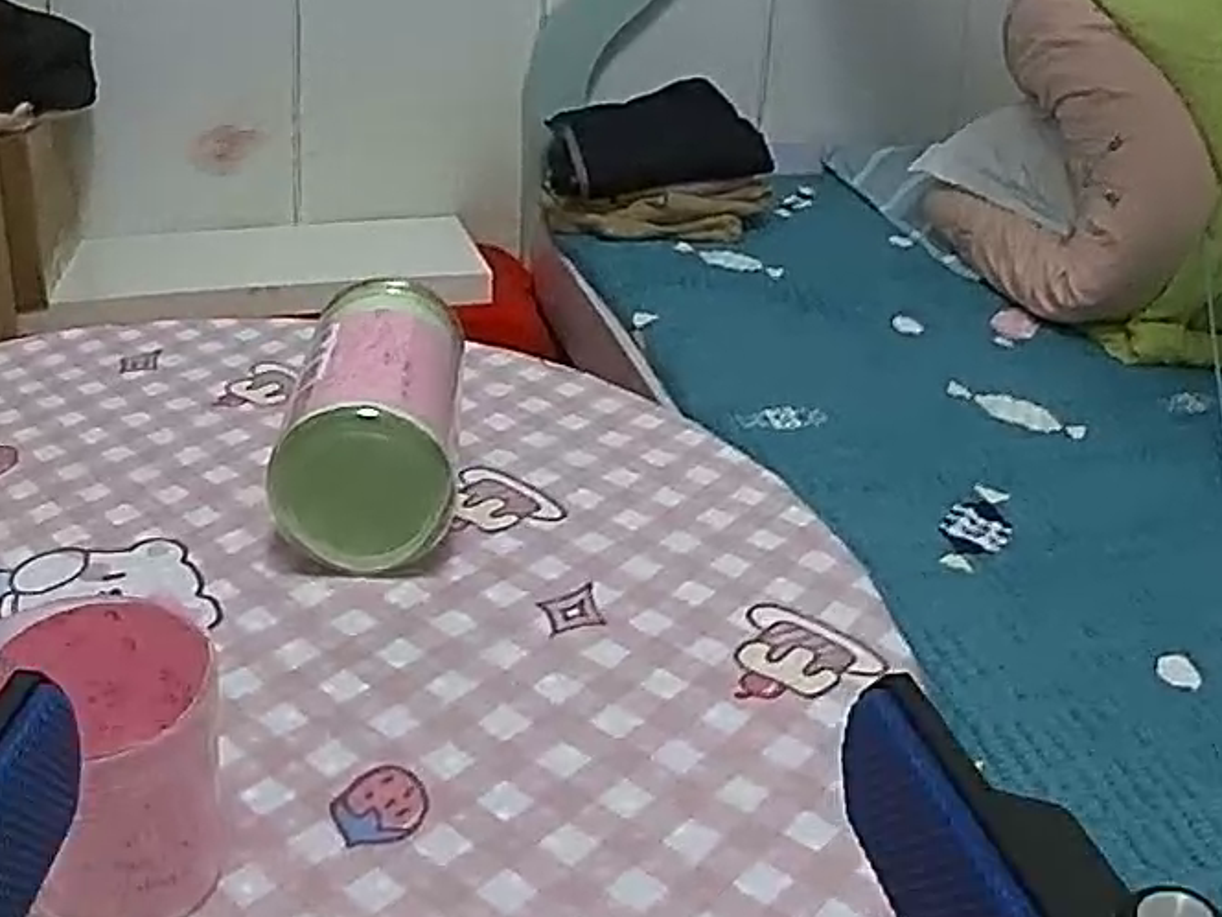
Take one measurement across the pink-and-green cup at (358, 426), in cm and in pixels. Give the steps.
Actual size ≈ 6.2 cm
Opposite edges: (283, 419), (457, 436)
Size in pixels = √((457 - 283)² + (436 - 419)²) = 175 px
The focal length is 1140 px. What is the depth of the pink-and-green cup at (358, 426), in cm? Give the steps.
Depth = focal length · actual size / size in pixels = 1140 · 6.2 / 175 = 40.4 cm
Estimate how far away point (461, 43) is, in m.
1.802
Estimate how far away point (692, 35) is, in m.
1.837
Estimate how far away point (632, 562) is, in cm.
42.3
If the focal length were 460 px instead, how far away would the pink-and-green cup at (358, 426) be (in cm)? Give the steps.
Depth = focal length · actual size / size in pixels = 460 · 6.2 / 175 = 16.3 cm
